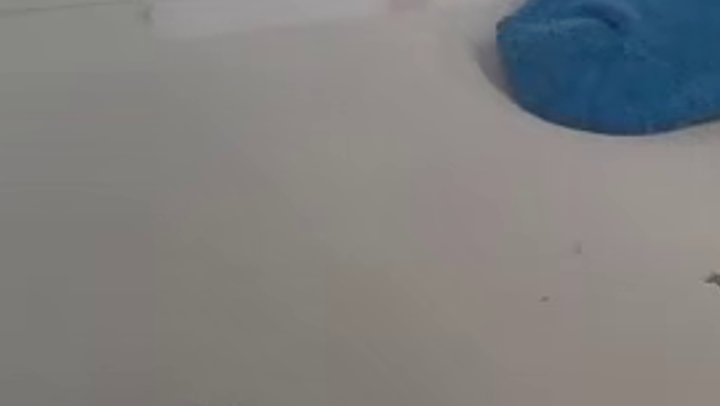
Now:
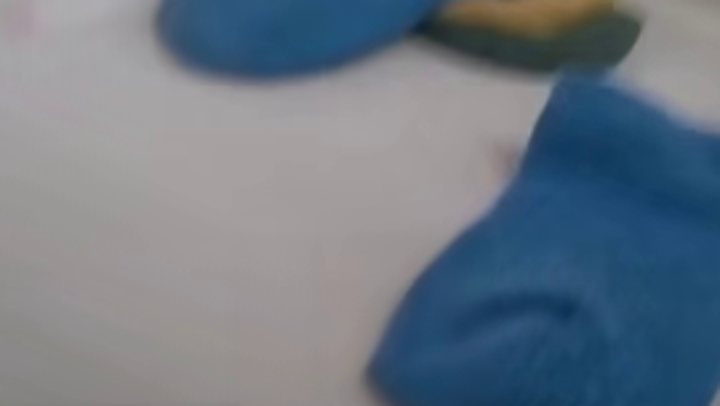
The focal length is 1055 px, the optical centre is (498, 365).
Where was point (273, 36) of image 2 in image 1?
[611, 48]
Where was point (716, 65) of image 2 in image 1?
out of view
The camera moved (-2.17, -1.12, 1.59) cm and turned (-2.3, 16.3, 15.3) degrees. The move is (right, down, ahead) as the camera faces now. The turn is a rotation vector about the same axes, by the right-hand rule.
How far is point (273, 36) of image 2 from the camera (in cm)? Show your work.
Match in image 1: (611, 48)
Lens distortion: small
With the camera's turn undone = (611, 48) rotated by (2.3, -16.3, -15.3) degrees = (214, 16)
Shift in x = 214 - 273 = -59 px
Pixels from centre = 214 - 498 = -284 px
Depth = (focal length * move right - pixels from centre * move ahead) / shift = (1055 * (-2.17) - (-284) * 1.59) / (-59) = (-2289.35 - (-451.56)) / (-59) = -1837.79 / (-59) = 31.1 cm
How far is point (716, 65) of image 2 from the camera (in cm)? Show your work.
Match in image 1: out of view, so can't triangulate
Depth by eye: about 36.7 cm
